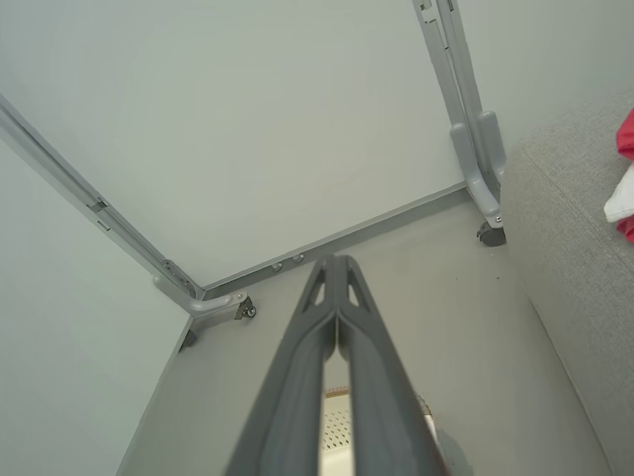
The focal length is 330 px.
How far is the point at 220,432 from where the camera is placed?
2.505 feet

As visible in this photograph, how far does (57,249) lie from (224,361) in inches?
19.99

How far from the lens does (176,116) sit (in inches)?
31.46

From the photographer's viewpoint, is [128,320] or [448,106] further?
[128,320]

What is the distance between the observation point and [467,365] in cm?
58.0

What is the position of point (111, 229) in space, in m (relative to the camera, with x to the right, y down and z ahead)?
(-0.569, -0.025, 0.900)

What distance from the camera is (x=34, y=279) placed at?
0.693 metres

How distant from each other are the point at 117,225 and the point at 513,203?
3.270 feet

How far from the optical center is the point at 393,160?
0.829 metres

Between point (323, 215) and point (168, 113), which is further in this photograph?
point (323, 215)

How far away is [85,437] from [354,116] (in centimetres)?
92.2

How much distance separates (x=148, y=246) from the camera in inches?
40.56

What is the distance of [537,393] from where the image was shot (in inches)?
19.43

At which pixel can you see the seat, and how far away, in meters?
[589, 283], 0.278 meters

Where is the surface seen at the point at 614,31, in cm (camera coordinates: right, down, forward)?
(61.0, -42.4, 61.5)

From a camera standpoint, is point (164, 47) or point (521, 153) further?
point (164, 47)

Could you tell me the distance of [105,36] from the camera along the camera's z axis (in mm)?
698

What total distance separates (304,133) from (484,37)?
0.438 metres
